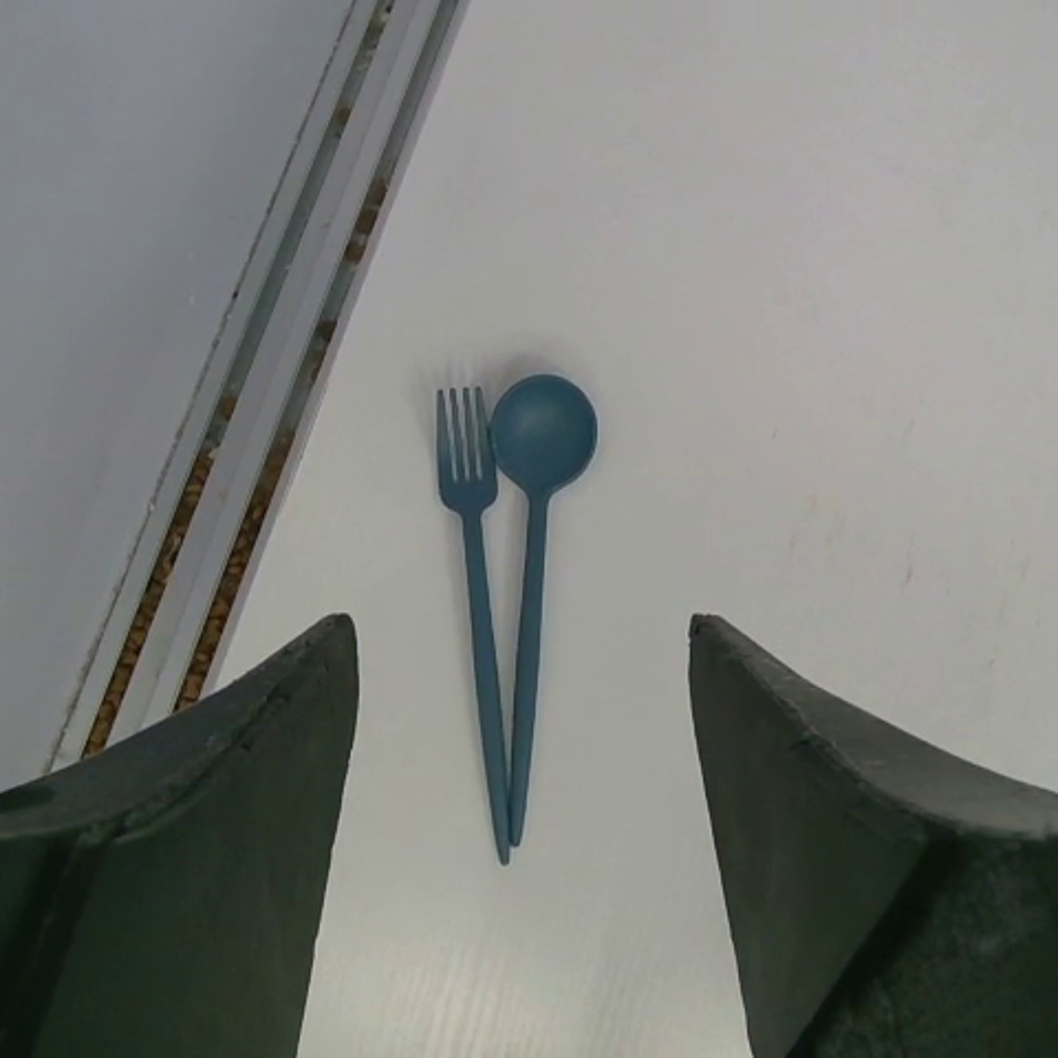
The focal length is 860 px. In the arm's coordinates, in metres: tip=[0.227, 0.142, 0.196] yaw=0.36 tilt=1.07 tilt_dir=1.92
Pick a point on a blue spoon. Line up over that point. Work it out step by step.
Blue spoon: at (541, 441)
Spot straight below the gripper: (517, 669)
Error right in the picture ≈ 0.009 m
Error up in the picture ≈ 0.087 m
Picture right, in the arm's axes = (cos(yaw), sin(yaw)) = (cos(0.36), sin(0.36)) = (0.936, 0.352)
Picture up, in the arm's axes = (-sin(yaw), cos(yaw)) = (-0.352, 0.936)
Move = error right * picture right + error up * picture up = 0.009 * (0.936, 0.352) + 0.087 * (-0.352, 0.936) = (-0.022, 0.085) m
New position = tip + move = (0.227, 0.142) + (-0.022, 0.085) = (0.205, 0.227) m
Length of the move = sqrt((-0.022)^2 + 0.085^2) = 0.088 m
Already lined up (within 0.02 m)? 0.088 >= 0.02, so no
